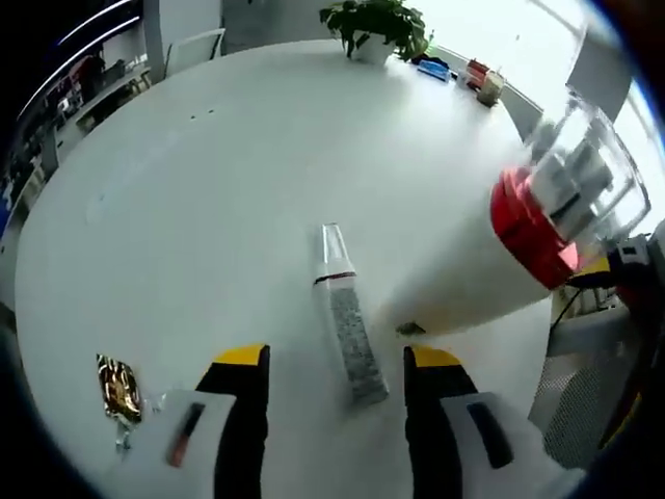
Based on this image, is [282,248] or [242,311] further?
[282,248]

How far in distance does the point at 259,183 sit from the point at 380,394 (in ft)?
0.68

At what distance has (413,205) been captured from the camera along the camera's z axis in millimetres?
216

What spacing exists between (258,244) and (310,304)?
65 mm

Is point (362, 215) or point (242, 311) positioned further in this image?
point (362, 215)

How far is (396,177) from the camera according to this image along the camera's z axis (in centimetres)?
23.4

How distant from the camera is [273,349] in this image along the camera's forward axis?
0.443ft

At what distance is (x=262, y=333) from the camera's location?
13.9 cm

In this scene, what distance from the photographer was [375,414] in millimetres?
120

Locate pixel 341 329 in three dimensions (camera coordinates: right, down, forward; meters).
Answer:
(0.003, 0.046, 0.121)

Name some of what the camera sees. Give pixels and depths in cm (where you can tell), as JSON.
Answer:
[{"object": "white pump bottle", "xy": [468, 286], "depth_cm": 6.8}, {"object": "round white table", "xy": [208, 188], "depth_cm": 19.3}, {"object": "potted plant", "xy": [374, 23]}, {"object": "gold sachet", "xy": [117, 373]}, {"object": "silver tube", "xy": [348, 324], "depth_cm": 12.2}]

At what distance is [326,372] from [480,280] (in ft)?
0.38

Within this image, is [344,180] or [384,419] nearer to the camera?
[384,419]

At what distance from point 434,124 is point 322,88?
8.99 inches

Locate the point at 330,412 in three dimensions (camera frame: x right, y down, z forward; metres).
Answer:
(-0.004, 0.110, 0.118)

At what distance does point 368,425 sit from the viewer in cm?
11.5

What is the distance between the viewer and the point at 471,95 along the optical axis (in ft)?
2.08

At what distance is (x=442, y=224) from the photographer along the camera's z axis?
0.690ft
